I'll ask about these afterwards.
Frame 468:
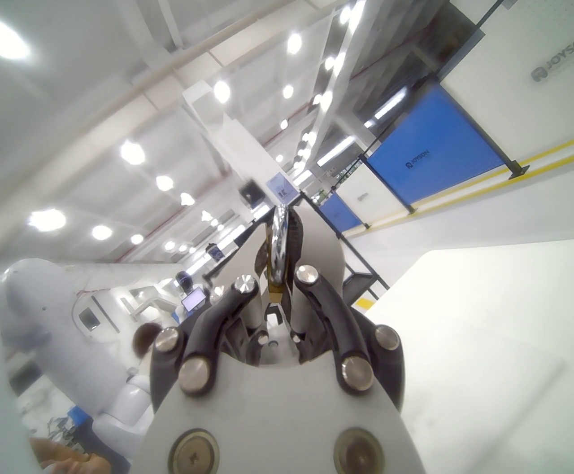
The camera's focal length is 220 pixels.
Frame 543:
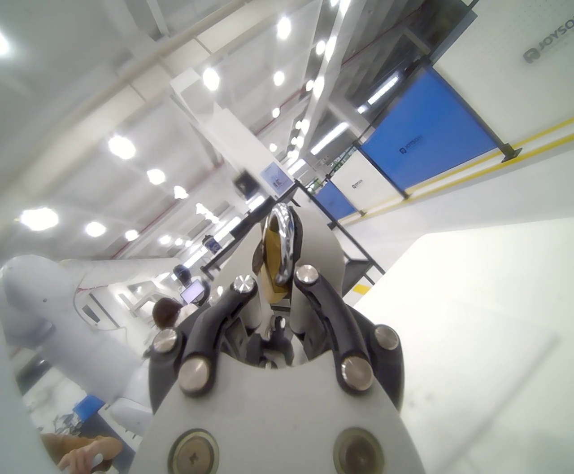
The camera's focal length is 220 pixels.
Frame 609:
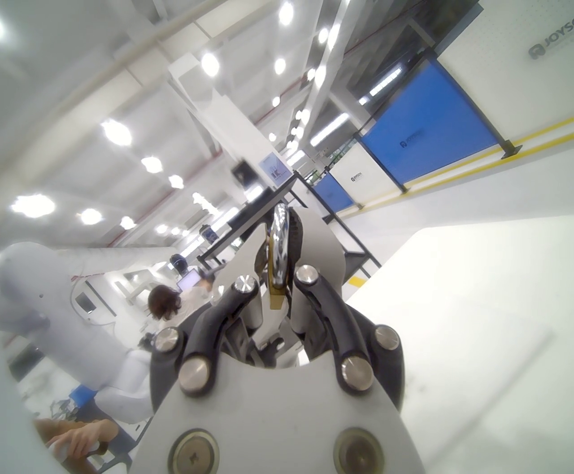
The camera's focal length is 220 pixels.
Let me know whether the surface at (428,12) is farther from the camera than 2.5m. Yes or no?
yes
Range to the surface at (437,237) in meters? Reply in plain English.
0.57m from the camera.
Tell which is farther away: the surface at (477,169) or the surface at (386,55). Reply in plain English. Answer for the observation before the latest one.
Probably the surface at (386,55).
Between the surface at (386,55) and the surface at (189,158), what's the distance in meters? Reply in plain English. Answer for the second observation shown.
I'd say 5.03m.
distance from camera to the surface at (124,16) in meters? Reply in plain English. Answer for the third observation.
1.97m or so.
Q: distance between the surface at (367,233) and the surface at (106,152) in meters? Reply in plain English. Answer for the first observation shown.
About 4.06m.
